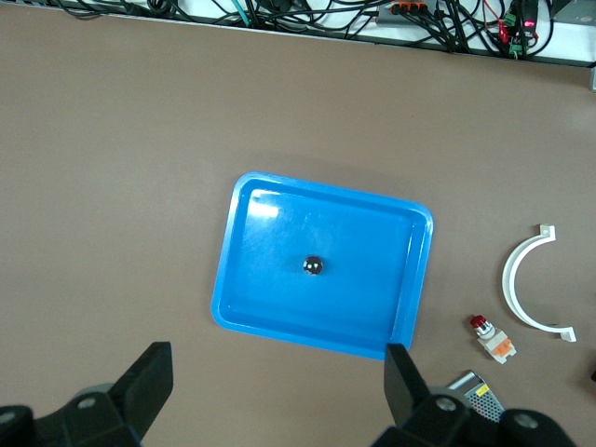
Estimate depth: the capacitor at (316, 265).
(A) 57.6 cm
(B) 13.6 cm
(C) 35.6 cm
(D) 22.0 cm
A

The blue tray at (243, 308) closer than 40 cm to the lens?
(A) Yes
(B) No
B

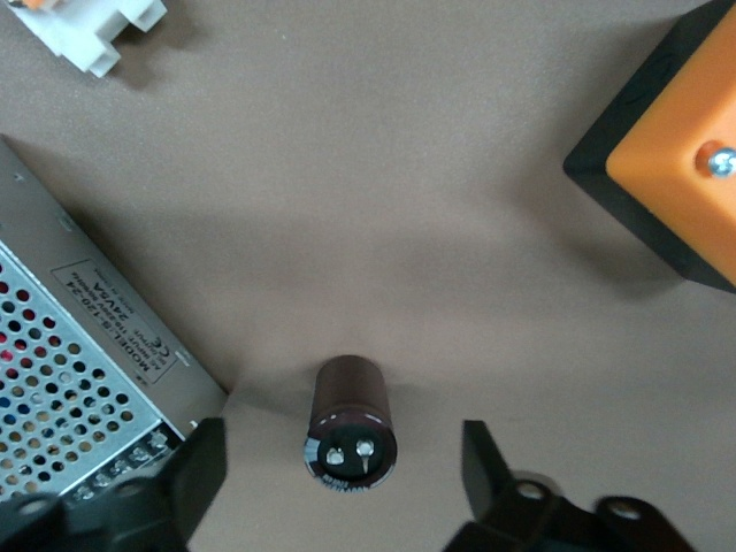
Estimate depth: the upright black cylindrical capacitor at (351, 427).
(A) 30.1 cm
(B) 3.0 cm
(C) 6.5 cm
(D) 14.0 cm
D

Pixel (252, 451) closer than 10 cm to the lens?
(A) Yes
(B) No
B

